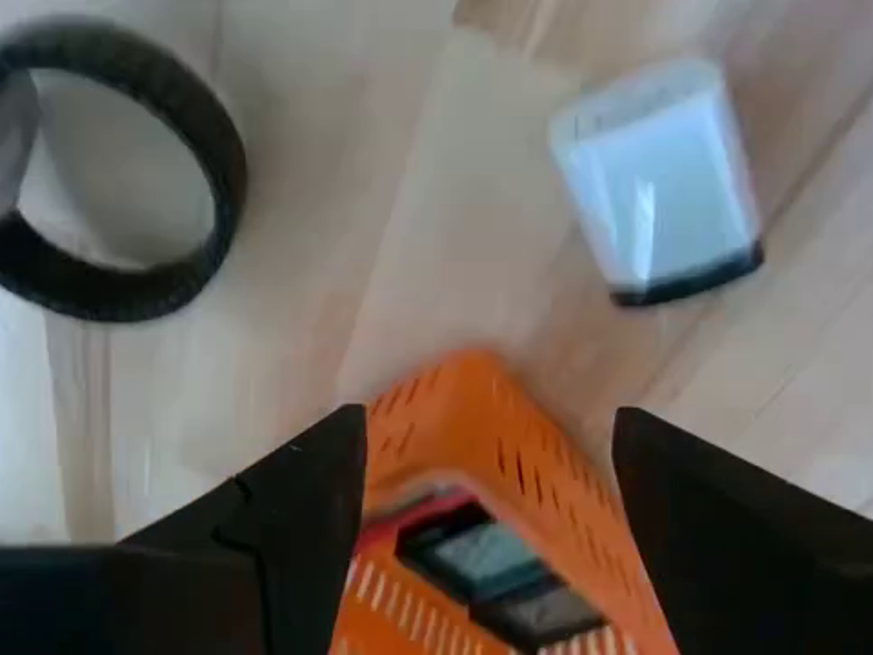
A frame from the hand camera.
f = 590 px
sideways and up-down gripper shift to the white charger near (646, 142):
2 centimeters right and 5 centimeters up.
